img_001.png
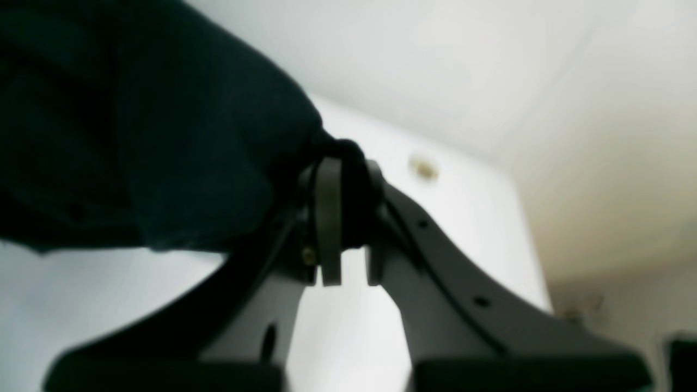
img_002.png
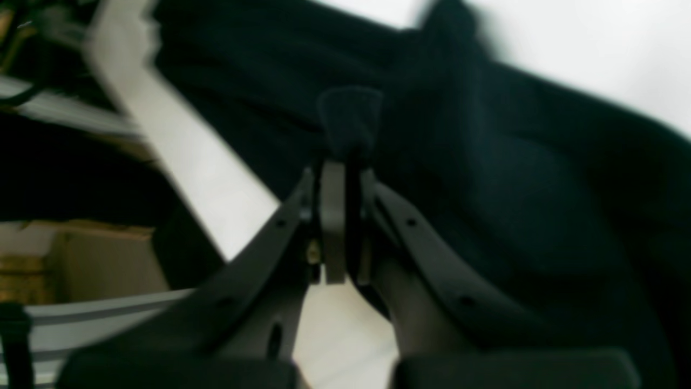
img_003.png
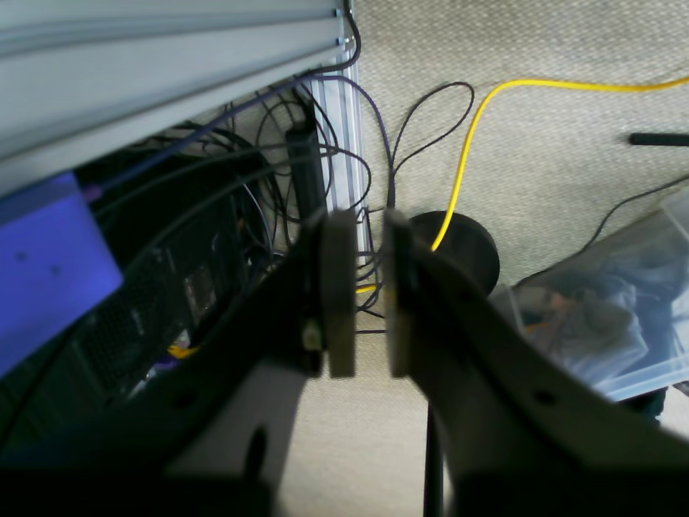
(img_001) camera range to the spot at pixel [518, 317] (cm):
5.4
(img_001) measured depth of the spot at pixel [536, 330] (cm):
5.1
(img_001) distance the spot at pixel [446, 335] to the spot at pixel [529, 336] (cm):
1.7
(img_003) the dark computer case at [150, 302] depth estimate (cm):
48.9
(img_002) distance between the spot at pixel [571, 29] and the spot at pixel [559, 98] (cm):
4.3
